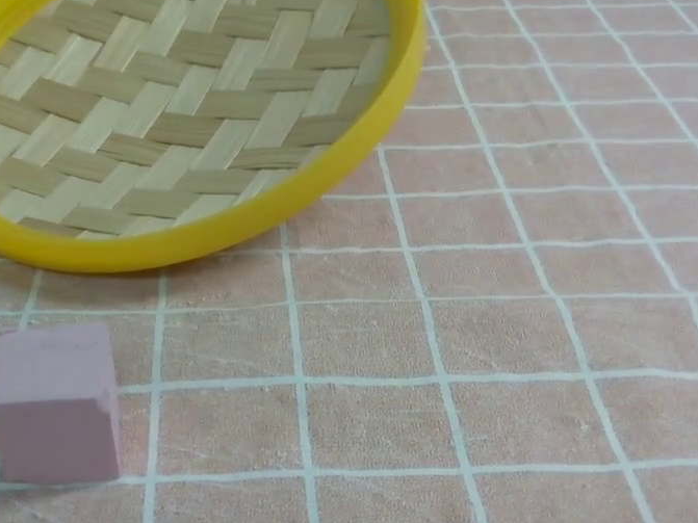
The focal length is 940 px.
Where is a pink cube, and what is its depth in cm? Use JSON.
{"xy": [53, 410], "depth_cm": 26.5}
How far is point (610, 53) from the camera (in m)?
0.504
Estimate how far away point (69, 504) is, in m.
0.280
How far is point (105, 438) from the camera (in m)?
0.274
